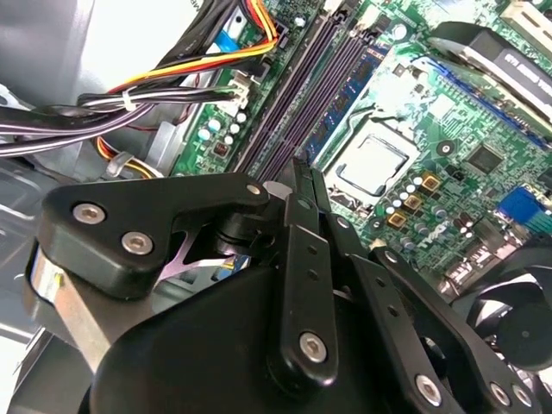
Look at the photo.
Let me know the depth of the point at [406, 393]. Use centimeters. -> 6.2 centimeters
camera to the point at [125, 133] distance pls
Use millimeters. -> 249 millimeters
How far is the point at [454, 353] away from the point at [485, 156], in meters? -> 0.188 meters
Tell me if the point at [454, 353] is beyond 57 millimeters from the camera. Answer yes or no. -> yes
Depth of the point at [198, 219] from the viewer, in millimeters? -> 97 millimeters
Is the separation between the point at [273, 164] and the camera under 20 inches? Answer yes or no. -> yes
